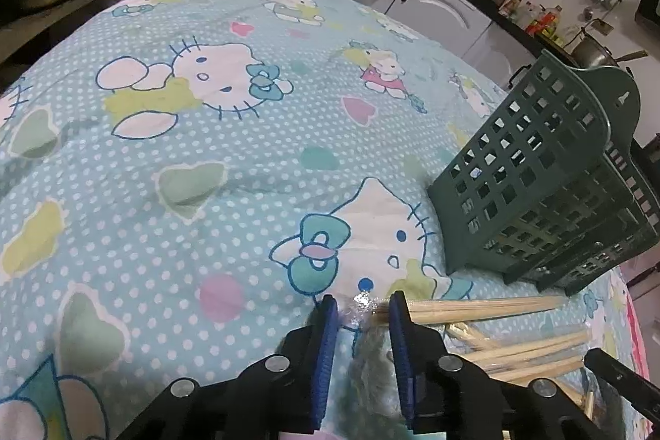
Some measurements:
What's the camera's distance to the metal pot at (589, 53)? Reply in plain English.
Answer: 79.7cm.
